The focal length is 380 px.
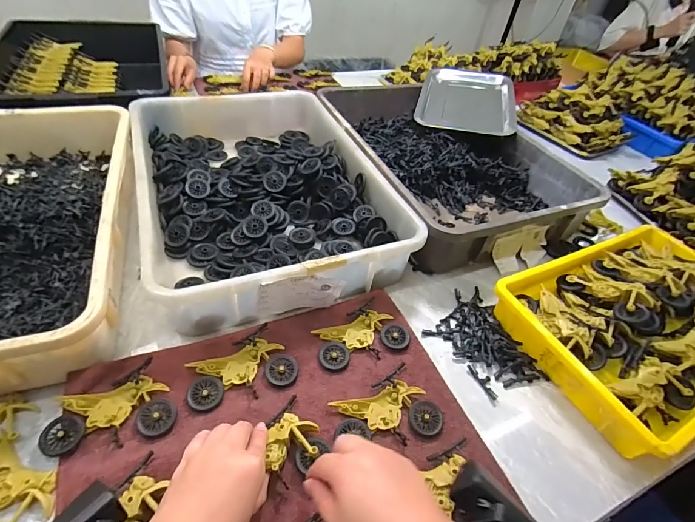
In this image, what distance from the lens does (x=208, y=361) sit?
0.43m

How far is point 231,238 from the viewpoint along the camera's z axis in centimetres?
57.8

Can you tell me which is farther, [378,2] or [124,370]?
[378,2]

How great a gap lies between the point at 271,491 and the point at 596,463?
1.135 ft

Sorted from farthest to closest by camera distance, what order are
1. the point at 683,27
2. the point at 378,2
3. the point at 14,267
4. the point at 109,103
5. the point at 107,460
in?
the point at 378,2 → the point at 683,27 → the point at 109,103 → the point at 14,267 → the point at 107,460

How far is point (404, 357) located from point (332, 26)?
2.19 meters

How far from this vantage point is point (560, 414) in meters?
0.44

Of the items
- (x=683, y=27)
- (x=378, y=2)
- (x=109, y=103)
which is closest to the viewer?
(x=109, y=103)

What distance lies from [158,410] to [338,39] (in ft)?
7.50

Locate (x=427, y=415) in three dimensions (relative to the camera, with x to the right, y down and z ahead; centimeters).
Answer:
(8.8, 17.0, 41.4)

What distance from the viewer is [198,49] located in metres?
1.17

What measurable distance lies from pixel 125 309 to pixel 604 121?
1106 millimetres

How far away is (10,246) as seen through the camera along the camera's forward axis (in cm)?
49.7

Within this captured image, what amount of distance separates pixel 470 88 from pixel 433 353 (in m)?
0.69

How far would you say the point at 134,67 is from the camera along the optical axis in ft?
3.26

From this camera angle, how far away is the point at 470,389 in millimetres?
460

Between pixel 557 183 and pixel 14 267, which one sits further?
pixel 557 183

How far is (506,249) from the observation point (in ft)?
2.00

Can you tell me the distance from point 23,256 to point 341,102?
2.122 ft

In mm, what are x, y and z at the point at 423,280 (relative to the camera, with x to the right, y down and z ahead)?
(118, 31, 583)

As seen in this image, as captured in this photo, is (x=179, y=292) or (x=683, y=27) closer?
(x=179, y=292)

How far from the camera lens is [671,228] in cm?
69.7

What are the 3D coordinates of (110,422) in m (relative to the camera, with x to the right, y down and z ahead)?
(-0.239, 0.163, 0.379)
